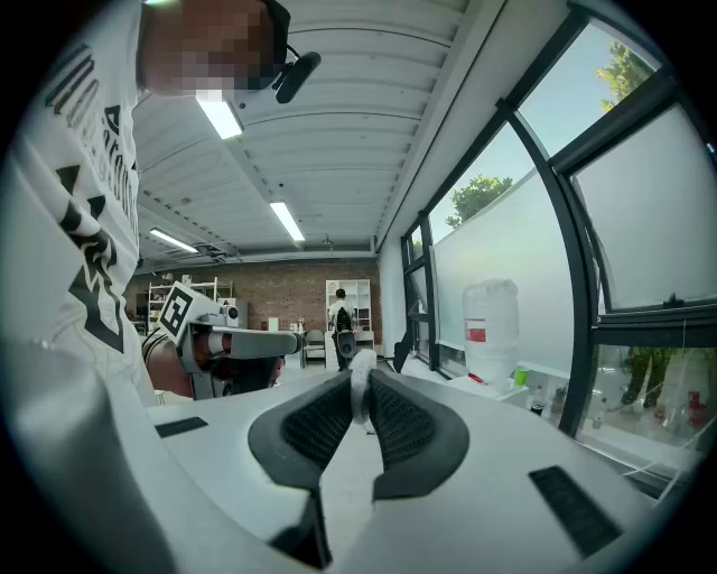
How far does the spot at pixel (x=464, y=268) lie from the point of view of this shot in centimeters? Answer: 154 cm
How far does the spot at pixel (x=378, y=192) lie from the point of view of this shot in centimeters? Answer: 230 cm
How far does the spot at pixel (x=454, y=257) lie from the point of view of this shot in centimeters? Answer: 171 cm
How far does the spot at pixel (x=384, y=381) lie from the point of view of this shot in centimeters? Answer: 9 cm
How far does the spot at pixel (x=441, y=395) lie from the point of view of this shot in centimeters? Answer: 6 cm
